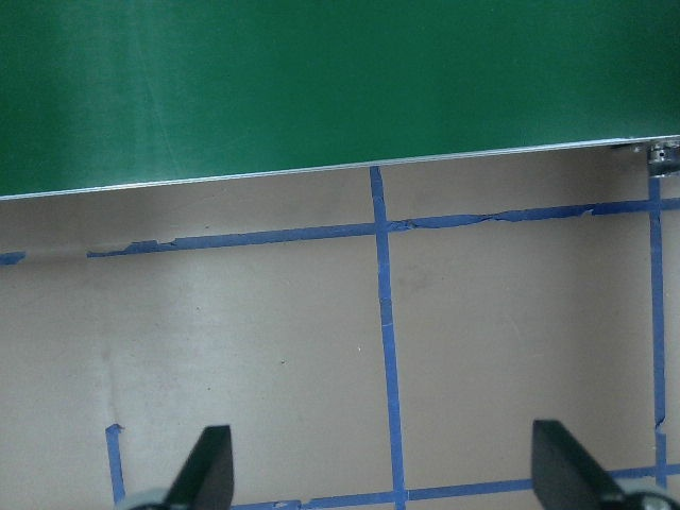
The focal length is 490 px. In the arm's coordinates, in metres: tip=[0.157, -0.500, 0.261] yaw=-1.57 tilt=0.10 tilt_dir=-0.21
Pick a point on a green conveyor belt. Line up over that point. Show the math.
Green conveyor belt: pixel (320, 86)
Spot straight below the gripper: (350, 318)
Gap right in the image ≈ -0.021 m
Gap up in the image ≈ 0.174 m
Image right, in the arm's axes = (cos(yaw), sin(yaw)) = (cos(-1.57), sin(-1.57)) = (0.001, -1.000)
Image up, in the arm's axes = (-sin(yaw), cos(yaw)) = (1.000, 0.001)
Move = gap right × image right + gap up × image up = -0.021 × (0.001, -1.000) + 0.174 × (1.000, 0.001) = (0.174, 0.021) m
New position = tip + move = (0.157, -0.500) + (0.174, 0.021) = (0.331, -0.479) m
Length of the move = √(0.174² + 0.021²) = 0.175 m
Already lined up (within 0.02 m)? 0.175 ≥ 0.02, so no
